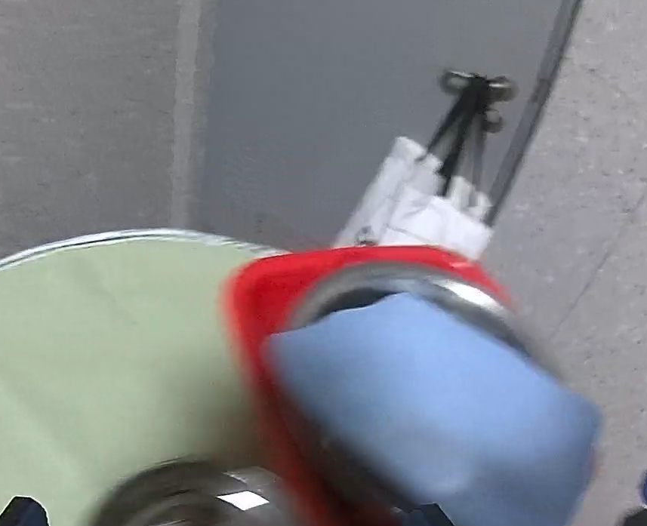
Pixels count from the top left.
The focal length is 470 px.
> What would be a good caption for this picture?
A blurry close-up of a blue item over a metal dish and a red object, next to a round green surface.
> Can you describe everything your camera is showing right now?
A round, pale green surface with a light rim fills the lower left, with a shiny metal object at the bottom edge. Beside it is a blurry red item with a round metal dish on it, partly covered by something light blue. Behind them are a grey door with white bags hanging from its handle by dark straps, and grey walls or flooring.
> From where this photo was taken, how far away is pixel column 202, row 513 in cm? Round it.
29
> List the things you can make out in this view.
I can see a round green surface, a red item, a round metal dish, a light blue piece of material, another shiny metal object, white bags with dark straps, and a grey door with a metal handle.
